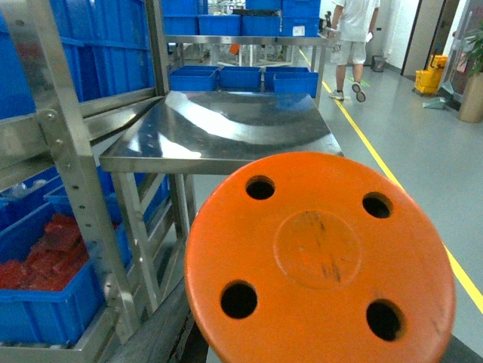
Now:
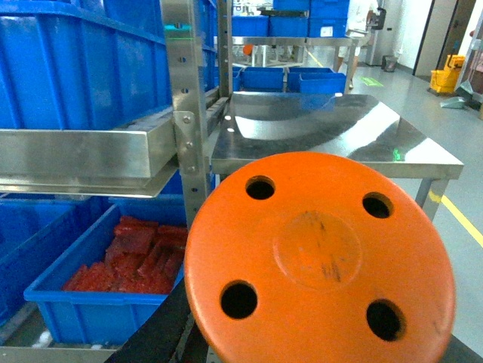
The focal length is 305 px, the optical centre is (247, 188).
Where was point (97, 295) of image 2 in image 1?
out of view
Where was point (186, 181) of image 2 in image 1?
[64, 178]
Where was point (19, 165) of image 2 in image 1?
out of view
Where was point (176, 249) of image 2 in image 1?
hidden
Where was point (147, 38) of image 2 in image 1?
hidden
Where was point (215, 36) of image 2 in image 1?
[146, 35]
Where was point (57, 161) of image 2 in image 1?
out of view
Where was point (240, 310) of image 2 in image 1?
on the gripper
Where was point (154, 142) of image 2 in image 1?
out of view
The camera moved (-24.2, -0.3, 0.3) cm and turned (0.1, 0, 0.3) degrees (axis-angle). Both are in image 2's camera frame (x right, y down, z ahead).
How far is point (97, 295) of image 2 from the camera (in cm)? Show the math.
Match in image 1: out of view, so can't triangulate
Estimated depth ≈ 67.5 cm
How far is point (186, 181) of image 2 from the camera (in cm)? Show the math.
Match in image 1: (64, 178)
Lens distortion: small
Without the rotation = (64, 178) rotated by (-0.1, 0, -0.3) degrees = (64, 179)
Parallax in x = 64 - 186 = -122 px
Pixels from centre = 64 - 247 = -183 px
Depth = (focal length × move right - pixels from centre × move ahead) / parallax = (305 × (-24.2) - (-183) × 0.3) / (-122) = (-7381 - (-54.9)) / (-122) = -7326.1 / (-122) = 60.1 cm
